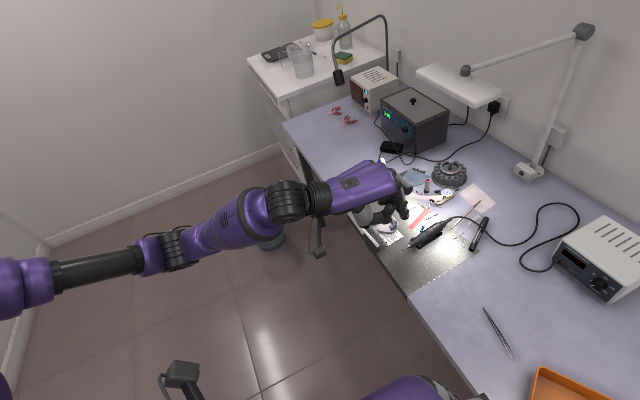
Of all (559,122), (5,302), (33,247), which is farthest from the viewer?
(33,247)

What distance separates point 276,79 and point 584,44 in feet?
4.134

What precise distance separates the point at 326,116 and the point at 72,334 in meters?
1.945

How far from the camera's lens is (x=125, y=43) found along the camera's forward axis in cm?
184.7

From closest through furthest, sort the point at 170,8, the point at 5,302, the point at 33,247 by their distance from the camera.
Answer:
the point at 5,302
the point at 170,8
the point at 33,247

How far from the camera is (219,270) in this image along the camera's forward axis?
1.993m

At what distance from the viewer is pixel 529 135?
41.05 inches

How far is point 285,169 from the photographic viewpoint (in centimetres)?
256.7

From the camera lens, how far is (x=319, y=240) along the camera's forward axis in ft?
2.265

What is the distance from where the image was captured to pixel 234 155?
8.494ft

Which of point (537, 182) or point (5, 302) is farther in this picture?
point (537, 182)

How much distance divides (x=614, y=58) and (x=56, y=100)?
2.541m

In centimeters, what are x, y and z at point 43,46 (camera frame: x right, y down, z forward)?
(-149.5, -83.0, 171.0)

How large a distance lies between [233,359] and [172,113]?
163.4cm

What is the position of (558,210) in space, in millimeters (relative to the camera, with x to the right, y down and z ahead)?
(696, 31, 922)

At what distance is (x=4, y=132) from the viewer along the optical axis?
187.2 cm

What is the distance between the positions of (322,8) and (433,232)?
1.826m

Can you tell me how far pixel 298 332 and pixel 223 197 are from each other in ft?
4.164

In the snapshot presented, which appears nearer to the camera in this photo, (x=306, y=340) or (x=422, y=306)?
(x=422, y=306)

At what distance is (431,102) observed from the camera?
1.177 meters

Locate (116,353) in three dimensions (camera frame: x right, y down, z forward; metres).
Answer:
(-1.116, 0.842, 1.735)

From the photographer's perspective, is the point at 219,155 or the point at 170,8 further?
the point at 219,155

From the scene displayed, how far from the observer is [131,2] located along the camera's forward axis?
174.6cm
